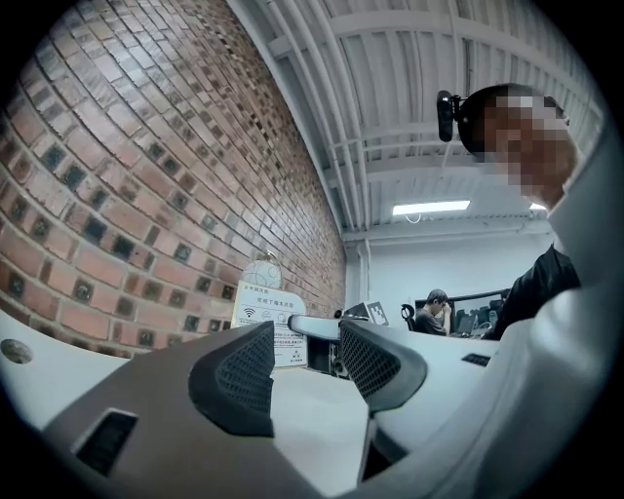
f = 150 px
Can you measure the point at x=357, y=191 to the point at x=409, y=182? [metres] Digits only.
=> 1.02
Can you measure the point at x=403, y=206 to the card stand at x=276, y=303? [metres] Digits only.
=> 2.17
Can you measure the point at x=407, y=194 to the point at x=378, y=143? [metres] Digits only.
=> 1.16
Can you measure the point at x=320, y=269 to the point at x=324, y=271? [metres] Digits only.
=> 0.16
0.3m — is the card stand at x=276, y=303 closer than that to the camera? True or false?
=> true
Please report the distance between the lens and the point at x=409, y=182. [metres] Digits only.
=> 2.04
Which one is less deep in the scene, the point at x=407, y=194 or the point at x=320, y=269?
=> point at x=320, y=269
